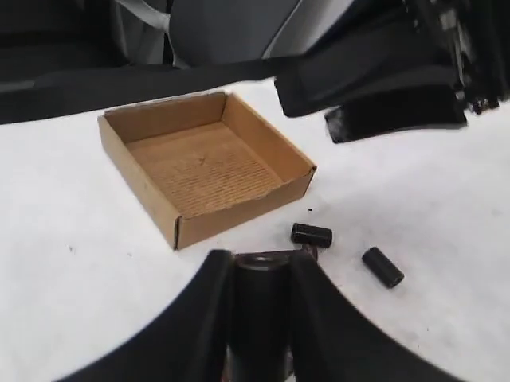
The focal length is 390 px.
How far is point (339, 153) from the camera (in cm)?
53.0
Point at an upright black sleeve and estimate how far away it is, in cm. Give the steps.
Position in the image: (256, 318)
Endpoints: (232, 314), (289, 318)
Size in the image = √((289 − 232)² + (318 − 314)²) = 57 px
Physical size ≈ 1.5 cm
Distance = focal length × physical size ÷ size in the image = 390 × 1.5 ÷ 57 = 10.3 cm
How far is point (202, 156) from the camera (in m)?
0.452
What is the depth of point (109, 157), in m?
0.419
